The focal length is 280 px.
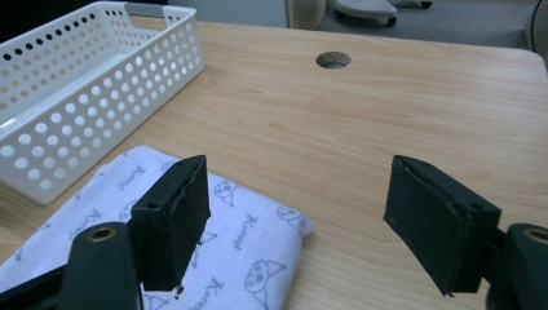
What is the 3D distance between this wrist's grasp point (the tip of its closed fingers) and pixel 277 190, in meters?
0.14

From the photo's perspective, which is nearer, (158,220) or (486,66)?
(158,220)

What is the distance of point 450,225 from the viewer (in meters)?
0.07

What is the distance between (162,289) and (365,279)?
0.533 ft

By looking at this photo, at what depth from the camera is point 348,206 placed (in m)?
0.23

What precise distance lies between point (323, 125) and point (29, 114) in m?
0.40

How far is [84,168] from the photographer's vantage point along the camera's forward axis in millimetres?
293

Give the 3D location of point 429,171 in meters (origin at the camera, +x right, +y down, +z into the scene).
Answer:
(0.046, 0.005, 0.083)

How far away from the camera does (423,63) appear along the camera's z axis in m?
0.37

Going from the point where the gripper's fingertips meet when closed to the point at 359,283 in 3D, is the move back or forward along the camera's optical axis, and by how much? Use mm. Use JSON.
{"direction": "forward", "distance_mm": 80}

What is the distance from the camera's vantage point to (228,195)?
0.23 metres

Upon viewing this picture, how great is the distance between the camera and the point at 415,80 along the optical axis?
344 millimetres

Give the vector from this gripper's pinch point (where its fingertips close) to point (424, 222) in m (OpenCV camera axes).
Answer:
(0.033, 0.012, -0.035)

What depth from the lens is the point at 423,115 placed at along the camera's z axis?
30.0 centimetres

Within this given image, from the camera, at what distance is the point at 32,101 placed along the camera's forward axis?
39.7cm

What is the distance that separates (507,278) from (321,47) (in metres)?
0.42

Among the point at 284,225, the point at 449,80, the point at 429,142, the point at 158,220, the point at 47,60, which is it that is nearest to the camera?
the point at 158,220

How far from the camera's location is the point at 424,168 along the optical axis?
0.275 feet

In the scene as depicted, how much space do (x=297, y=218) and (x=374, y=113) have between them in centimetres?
17.3

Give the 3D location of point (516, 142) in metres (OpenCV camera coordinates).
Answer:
(0.228, -0.011, 0.261)

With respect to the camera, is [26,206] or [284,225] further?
[26,206]

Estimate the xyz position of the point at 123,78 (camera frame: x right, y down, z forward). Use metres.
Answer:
(-0.161, -0.082, 0.299)

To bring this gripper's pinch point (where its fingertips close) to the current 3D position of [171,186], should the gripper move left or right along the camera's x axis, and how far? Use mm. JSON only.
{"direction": "left", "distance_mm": 37}

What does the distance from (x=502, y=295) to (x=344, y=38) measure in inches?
17.41

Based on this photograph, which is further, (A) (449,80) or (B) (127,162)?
(A) (449,80)

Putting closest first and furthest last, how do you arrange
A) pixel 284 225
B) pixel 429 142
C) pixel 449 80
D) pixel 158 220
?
pixel 158 220 < pixel 284 225 < pixel 429 142 < pixel 449 80

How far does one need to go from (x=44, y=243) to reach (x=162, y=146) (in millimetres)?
138
